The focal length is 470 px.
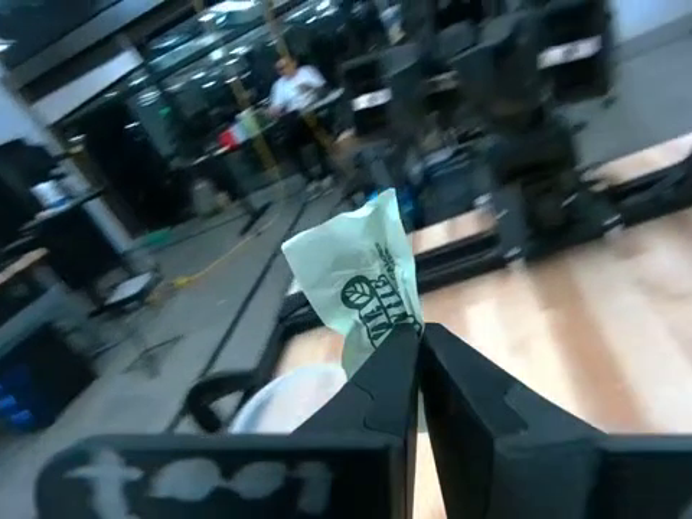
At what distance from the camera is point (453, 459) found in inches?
3.04

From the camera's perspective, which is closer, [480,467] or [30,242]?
[480,467]

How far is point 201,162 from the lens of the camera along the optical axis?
4692mm

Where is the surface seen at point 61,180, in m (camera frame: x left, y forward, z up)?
(2.211, 3.795, 0.613)

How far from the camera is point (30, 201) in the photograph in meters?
3.68

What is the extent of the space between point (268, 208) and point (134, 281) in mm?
1472

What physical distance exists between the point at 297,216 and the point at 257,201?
78.0cm

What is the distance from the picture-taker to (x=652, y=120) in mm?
2571

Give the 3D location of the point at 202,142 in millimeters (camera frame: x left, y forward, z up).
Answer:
(1439, 4844, 1189)

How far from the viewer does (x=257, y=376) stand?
538mm

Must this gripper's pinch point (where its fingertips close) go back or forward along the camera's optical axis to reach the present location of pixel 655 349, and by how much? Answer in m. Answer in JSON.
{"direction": "forward", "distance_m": 0.234}

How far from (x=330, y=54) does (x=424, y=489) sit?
14.387 ft

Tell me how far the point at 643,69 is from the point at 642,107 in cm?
86.1

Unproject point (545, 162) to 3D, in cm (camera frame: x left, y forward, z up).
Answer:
(-20.8, 47.2, 10.1)

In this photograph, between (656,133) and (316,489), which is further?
(656,133)

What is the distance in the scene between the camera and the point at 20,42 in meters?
4.66

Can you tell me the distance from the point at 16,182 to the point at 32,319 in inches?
49.30

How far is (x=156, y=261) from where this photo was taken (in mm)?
4891

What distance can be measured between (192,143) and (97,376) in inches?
102.52

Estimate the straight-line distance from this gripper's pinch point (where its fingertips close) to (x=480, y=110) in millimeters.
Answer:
282

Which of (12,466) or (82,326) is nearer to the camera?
(12,466)

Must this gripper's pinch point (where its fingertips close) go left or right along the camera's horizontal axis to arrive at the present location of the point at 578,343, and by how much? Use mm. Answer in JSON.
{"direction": "right", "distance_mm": 181}

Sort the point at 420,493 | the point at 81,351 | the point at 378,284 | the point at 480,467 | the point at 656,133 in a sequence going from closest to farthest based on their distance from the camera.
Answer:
the point at 480,467 < the point at 378,284 < the point at 420,493 < the point at 656,133 < the point at 81,351

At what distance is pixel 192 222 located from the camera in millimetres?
5264

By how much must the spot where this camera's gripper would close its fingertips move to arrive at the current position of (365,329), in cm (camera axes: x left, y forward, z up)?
(1.3, 1.3, 0.2)

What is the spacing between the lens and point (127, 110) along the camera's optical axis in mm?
4825

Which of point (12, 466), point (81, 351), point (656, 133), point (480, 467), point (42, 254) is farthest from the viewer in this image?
point (42, 254)
